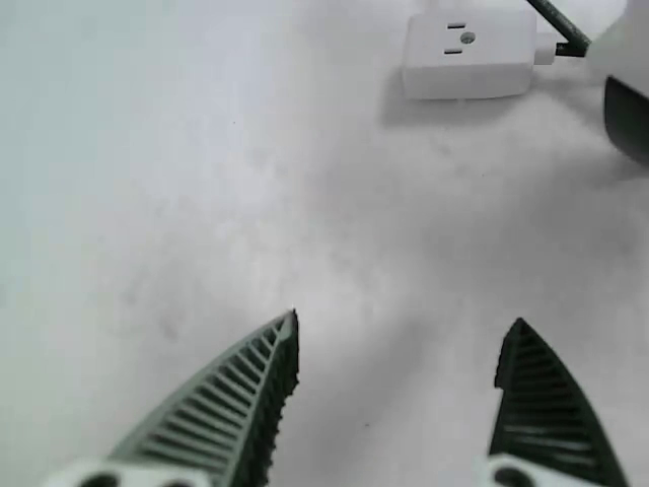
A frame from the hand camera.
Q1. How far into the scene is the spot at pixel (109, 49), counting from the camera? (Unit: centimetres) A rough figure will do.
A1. 28

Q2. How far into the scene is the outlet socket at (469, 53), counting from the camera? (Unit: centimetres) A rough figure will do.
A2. 17

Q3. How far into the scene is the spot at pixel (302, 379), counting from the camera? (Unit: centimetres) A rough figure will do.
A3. 17

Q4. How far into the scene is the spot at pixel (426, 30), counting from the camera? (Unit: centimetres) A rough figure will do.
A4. 18

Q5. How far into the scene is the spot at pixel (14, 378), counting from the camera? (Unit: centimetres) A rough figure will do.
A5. 21

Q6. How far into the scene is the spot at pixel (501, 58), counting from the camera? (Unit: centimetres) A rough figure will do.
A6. 17

